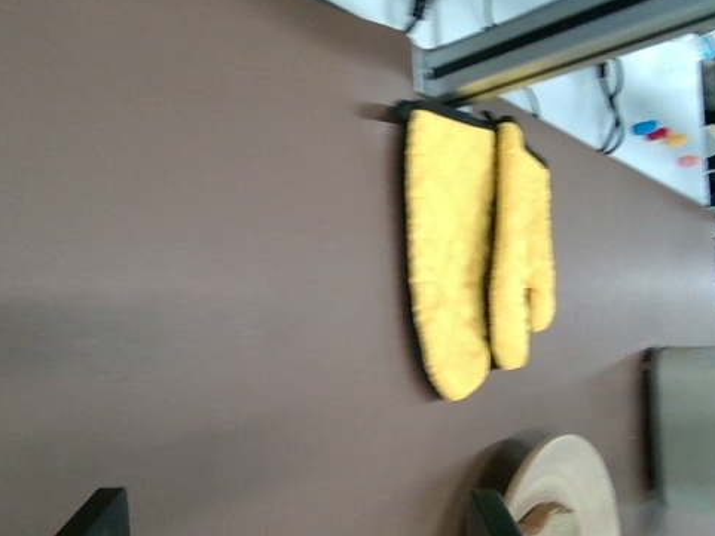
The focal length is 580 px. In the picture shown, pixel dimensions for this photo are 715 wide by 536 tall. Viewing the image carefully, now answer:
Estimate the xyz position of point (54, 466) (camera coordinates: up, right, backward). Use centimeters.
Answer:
(-8.5, -13.0, -23.5)

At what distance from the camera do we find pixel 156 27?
30.0 centimetres

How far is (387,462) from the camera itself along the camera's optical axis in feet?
1.329

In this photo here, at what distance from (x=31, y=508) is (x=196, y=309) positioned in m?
0.118

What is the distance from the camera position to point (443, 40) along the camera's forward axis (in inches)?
20.40

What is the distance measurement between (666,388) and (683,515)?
31.4cm

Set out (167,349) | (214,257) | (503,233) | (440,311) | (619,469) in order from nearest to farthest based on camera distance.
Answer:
1. (167,349)
2. (214,257)
3. (440,311)
4. (503,233)
5. (619,469)

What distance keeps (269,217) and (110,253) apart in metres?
0.104

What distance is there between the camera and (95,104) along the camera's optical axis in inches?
10.62

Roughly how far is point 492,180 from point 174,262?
0.329 meters

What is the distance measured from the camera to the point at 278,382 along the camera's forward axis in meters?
0.337

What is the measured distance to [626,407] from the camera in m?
0.820

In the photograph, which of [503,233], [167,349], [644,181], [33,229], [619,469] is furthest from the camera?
[644,181]

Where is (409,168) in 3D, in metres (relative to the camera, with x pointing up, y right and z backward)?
(0.074, 0.039, -0.440)

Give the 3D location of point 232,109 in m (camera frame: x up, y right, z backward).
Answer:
(0.091, -0.072, -0.333)

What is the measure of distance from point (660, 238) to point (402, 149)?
0.775 m

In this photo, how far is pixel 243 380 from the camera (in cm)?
31.7

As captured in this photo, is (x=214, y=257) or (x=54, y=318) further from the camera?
(x=214, y=257)

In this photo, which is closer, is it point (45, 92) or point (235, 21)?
point (45, 92)

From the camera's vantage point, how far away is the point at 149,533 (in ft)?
0.865

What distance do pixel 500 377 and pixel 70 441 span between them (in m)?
0.400

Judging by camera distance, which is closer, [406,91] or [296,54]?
[296,54]

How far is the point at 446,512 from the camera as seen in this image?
45.4 cm
